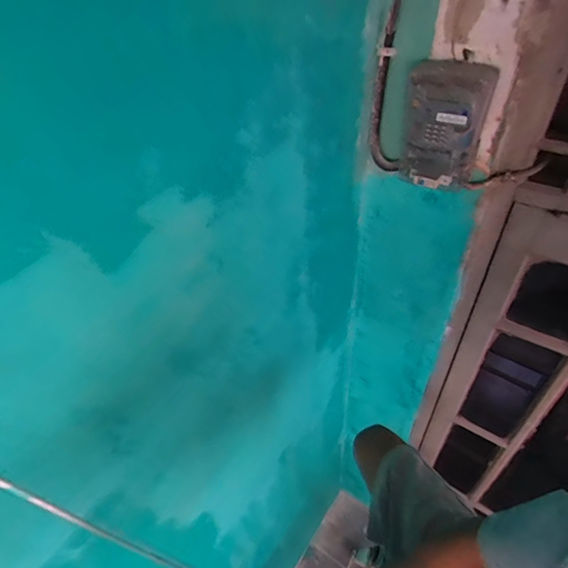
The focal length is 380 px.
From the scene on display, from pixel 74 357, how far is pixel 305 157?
18.49 inches

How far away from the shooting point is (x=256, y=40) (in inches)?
19.83

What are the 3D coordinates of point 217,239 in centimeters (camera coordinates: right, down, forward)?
(-10.0, -6.7, 57.3)

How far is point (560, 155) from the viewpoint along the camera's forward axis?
0.66 m

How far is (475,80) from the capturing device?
0.61 meters

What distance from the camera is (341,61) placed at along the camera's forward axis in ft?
2.23

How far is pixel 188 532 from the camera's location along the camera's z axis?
2.849ft

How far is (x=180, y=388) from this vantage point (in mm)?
653

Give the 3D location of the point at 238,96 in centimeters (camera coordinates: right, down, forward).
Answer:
(-6.1, -25.3, 51.7)

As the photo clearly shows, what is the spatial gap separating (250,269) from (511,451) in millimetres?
1022

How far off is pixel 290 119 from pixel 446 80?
0.869 feet

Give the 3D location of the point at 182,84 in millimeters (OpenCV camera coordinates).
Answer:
(-117, -229, 441)

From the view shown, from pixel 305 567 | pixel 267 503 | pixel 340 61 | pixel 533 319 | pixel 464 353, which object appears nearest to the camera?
pixel 340 61

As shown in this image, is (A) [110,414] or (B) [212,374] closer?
(A) [110,414]

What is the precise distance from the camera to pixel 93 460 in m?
0.55

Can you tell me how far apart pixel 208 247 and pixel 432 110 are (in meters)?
0.45

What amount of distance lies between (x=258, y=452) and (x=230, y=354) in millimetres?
435

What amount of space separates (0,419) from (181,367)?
0.26 metres

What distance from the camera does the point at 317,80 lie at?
63.2 cm

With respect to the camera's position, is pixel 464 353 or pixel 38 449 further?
pixel 464 353

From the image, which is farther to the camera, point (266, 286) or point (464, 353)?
point (464, 353)

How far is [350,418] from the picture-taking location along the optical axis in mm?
1632

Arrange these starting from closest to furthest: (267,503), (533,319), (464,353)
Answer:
1. (533,319)
2. (464,353)
3. (267,503)
